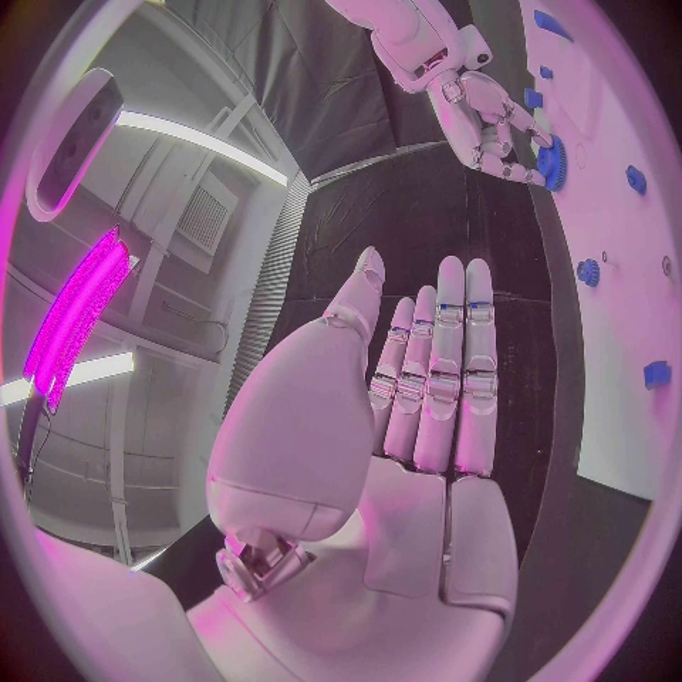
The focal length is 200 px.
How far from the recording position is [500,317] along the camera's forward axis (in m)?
0.526

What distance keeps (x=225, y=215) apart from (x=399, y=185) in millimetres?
1817

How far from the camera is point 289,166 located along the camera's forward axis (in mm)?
1637

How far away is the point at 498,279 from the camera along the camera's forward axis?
1.785ft

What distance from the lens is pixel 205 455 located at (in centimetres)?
143.6

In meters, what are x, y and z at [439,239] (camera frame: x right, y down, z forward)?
(0.406, -0.355, 0.702)

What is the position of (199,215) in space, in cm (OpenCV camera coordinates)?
(-142.4, -103.2, 143.3)

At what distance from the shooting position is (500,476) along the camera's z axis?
0.430 meters

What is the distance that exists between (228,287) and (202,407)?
3.200 feet

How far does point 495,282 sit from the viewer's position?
548 mm

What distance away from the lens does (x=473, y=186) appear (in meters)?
0.642

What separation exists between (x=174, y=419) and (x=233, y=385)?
720 millimetres

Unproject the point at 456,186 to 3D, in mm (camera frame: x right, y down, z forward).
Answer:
(532, -593, 690)

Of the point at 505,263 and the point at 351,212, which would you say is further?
the point at 351,212

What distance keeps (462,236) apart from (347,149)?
899 mm

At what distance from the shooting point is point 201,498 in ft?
4.359

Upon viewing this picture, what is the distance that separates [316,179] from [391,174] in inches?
26.04

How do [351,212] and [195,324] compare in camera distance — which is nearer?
[351,212]

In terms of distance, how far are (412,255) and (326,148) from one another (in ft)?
2.936

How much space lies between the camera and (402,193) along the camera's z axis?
85.2cm

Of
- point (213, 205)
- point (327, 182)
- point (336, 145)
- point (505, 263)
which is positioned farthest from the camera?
point (213, 205)

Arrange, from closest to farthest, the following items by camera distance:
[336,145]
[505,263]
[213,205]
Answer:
1. [505,263]
2. [336,145]
3. [213,205]
